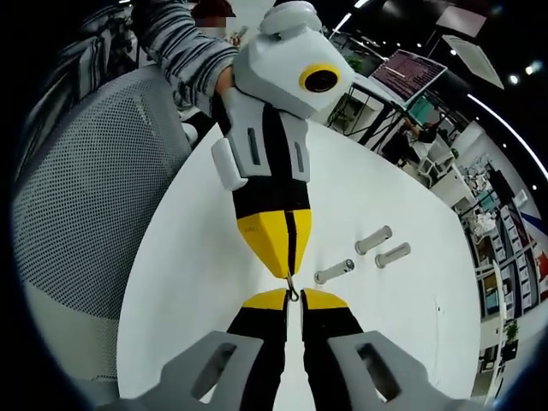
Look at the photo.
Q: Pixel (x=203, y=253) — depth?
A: The camera is separated from pixel (x=203, y=253) by 7.5 in.
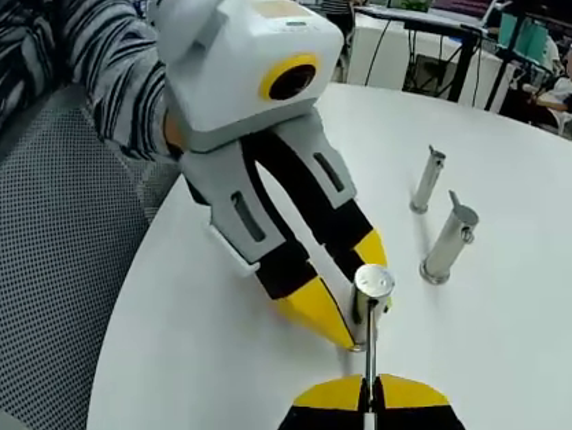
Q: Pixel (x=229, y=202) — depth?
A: The camera is separated from pixel (x=229, y=202) by 5.4 in.
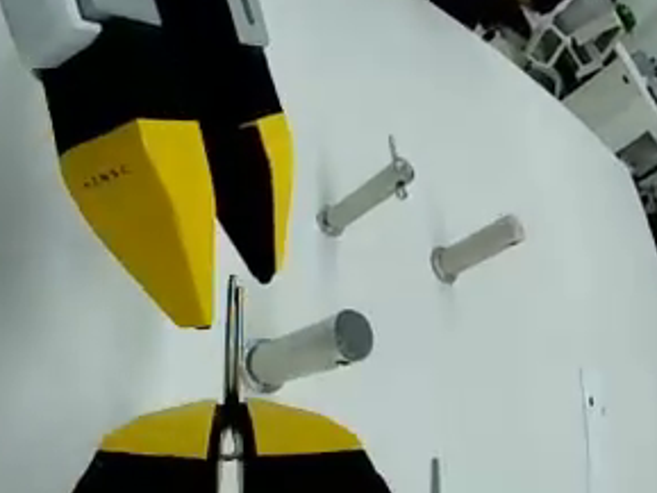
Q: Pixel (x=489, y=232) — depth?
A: The camera is separated from pixel (x=489, y=232) by 11.7 in.
